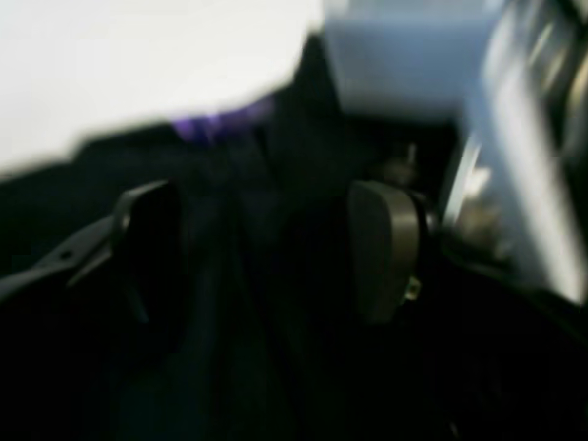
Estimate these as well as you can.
Could you estimate how far pixel <28, 45> is from the camera?
~21.7 cm
Could you estimate how far pixel <54, 86> is from the camera?
~20.7 cm
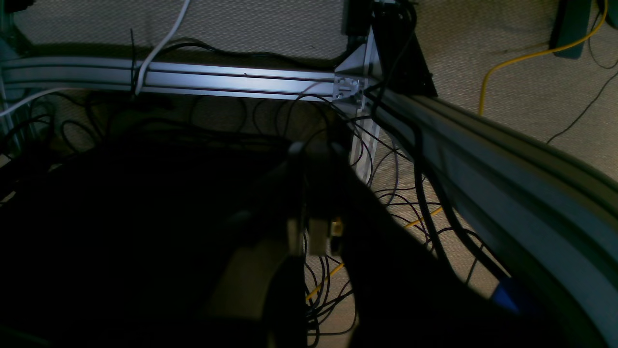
Could you estimate how far pixel <163, 50> is from the camera?
~55.7 cm
Could you estimate how far pixel <36, 43> is from the camera?
~54.9 cm
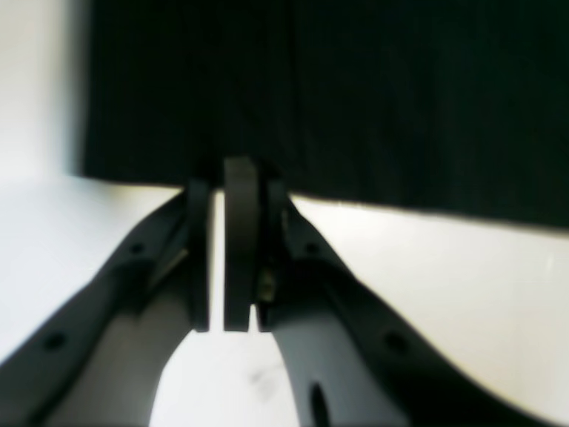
Could you estimate how far pixel <65, 213> is from the camera?
~12.2 cm
Could you estimate how far pixel <273, 396> is from the camera?
~15.7 cm
